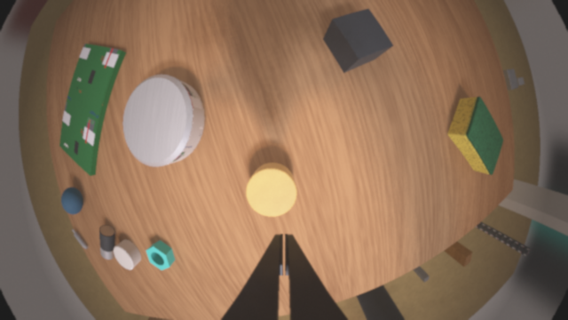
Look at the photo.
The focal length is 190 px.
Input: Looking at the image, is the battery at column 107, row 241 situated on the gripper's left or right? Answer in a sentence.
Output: The battery at column 107, row 241 lies to the gripper's left.
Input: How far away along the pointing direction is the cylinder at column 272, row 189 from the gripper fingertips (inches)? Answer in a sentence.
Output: The remaining forward travel before the fingers are even with the cylinder at column 272, row 189 is 2 inches.
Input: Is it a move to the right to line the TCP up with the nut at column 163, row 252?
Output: no
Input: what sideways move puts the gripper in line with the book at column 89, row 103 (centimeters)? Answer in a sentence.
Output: In the left-right direction, the book at column 89, row 103 is displaced from the claw by 26 centimeters left.
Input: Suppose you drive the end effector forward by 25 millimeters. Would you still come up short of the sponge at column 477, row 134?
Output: yes
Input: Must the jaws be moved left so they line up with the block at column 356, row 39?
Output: no
